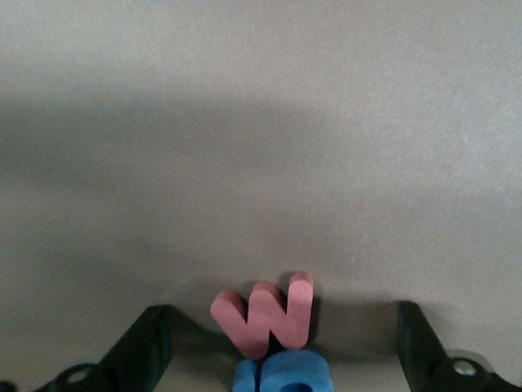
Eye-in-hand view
My hand camera: how far up or down to the blue rounded letter located at 284,386 from my aim? Report lengths in mm. Roughly is fine.
Answer: down 16 mm
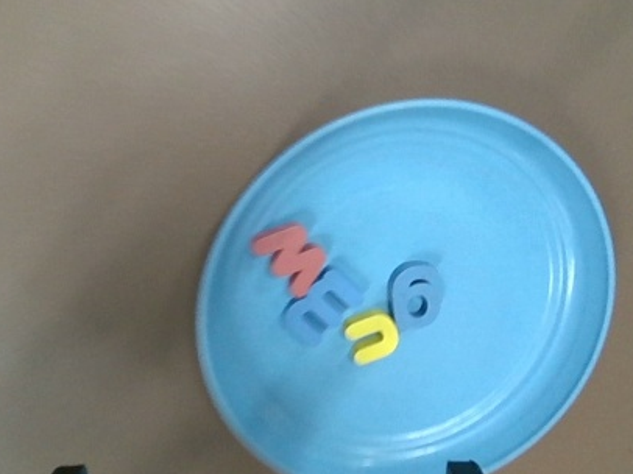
My hand camera: how far up or down to the plate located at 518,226 from my aim?
A. down 57 mm
B. up 57 mm
Answer: B.
